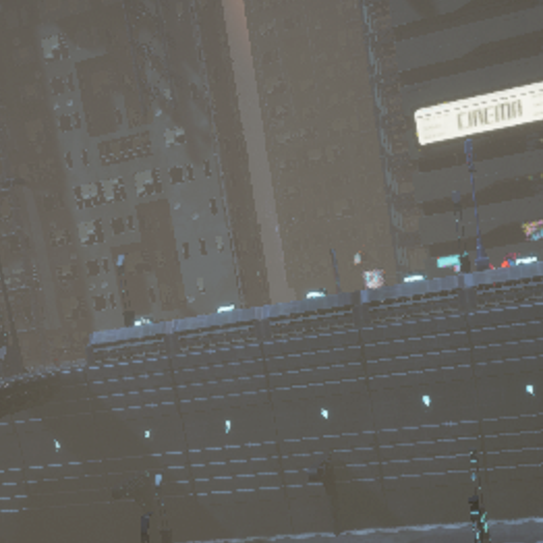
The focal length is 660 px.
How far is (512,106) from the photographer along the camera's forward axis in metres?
46.0

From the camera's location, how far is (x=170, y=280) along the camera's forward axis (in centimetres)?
6128

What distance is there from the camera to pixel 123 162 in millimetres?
57956

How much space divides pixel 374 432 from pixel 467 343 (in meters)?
7.40

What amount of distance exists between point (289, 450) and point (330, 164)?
44.3 meters

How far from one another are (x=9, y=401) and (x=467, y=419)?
26.3m

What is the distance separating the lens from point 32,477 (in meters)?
43.8

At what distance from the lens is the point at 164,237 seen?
61753 mm

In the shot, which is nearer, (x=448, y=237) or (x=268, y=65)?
(x=448, y=237)

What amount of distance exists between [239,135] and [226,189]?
826cm

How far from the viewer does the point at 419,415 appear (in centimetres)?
3675

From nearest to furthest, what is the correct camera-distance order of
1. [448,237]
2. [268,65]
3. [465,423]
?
[465,423], [448,237], [268,65]

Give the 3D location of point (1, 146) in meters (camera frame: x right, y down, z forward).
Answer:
(-21.72, -9.42, 58.14)

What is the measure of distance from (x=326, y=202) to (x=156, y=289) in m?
27.1

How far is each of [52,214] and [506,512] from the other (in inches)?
1739

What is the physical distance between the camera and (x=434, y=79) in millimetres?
48173

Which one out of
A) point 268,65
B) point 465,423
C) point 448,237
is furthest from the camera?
point 268,65

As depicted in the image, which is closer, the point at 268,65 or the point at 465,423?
the point at 465,423

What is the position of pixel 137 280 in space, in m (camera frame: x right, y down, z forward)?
(-11.40, 1.38, 59.17)

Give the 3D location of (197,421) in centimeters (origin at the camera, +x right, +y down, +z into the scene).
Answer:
(-450, 961, 4068)

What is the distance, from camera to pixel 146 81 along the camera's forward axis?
185 feet

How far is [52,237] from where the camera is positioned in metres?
60.0
